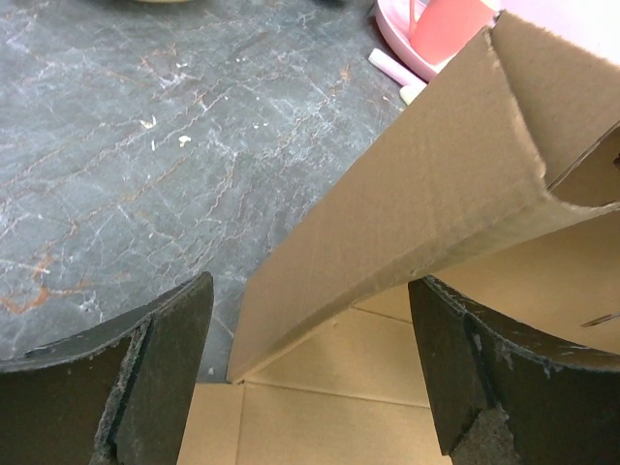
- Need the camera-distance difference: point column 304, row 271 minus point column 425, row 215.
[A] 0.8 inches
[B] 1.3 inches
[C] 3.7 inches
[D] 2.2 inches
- D
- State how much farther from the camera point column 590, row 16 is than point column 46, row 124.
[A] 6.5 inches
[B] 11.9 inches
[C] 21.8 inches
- B
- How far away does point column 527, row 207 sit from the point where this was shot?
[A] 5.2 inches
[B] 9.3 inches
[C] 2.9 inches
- C
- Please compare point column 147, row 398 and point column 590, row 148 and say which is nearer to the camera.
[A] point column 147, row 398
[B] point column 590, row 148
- B
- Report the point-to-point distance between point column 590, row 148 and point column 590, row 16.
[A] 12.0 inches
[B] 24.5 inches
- B
